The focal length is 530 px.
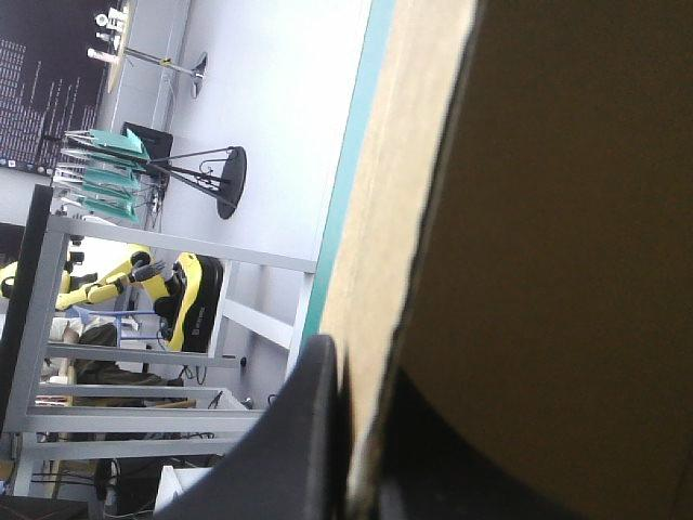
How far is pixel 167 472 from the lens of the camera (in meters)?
1.579

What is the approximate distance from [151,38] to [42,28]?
87.8cm

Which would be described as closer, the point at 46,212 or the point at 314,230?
the point at 46,212

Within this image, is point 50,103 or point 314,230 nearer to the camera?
point 314,230

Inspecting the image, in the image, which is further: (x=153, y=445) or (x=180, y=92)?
(x=180, y=92)

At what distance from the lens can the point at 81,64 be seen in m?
4.658

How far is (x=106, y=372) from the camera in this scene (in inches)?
129.08

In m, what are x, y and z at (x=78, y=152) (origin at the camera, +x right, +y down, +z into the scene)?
(-1.600, -0.495, 3.283)

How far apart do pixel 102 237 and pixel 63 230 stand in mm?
123

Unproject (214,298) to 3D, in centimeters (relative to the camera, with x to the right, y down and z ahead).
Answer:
(-74.9, 38.4, 316.4)

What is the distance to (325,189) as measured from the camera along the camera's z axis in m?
2.388

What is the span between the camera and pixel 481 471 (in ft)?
0.221

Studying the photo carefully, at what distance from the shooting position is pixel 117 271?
127.92 inches

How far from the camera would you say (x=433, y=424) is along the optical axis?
0.080 m

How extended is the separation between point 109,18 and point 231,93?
1.740 metres

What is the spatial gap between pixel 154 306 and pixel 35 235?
213.1 centimetres

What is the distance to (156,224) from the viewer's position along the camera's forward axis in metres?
4.885
